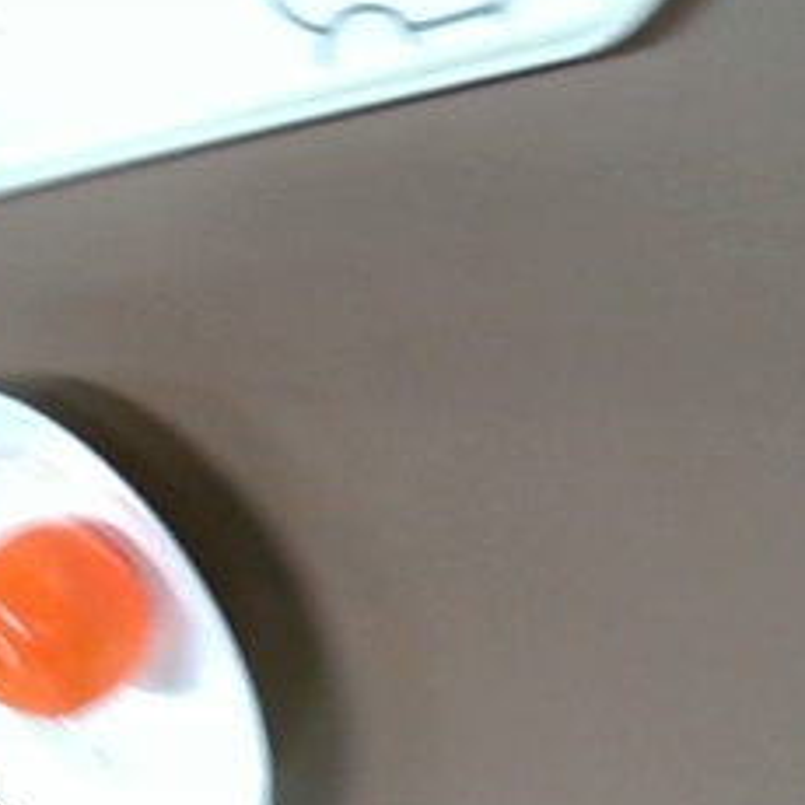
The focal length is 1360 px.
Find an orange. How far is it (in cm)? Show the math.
Pixel: (57, 610)
Edge pixels: (25, 529), (85, 708)
Size in the image = √((85 - 25)² + (708 - 529)²) = 189 px
True size ≈ 6.8 cm
Distance from the camera = focal length × true size / size in the image = 1360 × 6.8 / 189 = 48.9 cm
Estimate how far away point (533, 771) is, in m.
0.43
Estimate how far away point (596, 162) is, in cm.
32.7
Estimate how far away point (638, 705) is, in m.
0.39
